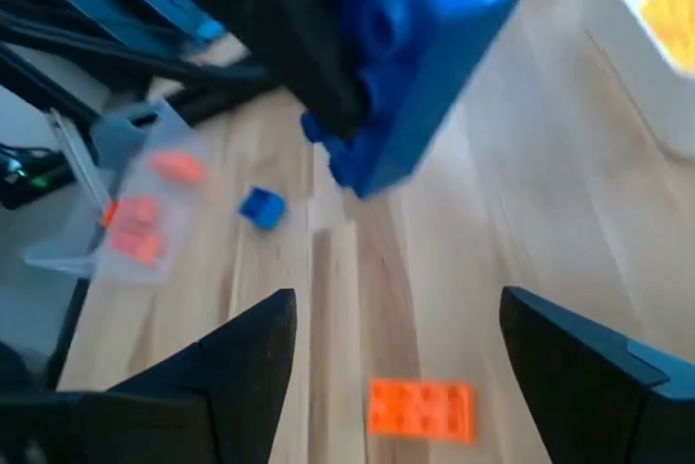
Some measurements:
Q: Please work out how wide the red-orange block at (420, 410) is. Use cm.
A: approximately 3.1 cm
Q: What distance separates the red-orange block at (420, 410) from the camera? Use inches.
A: approximately 9.9 in
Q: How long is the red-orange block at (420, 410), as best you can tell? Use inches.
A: approximately 2.5 in
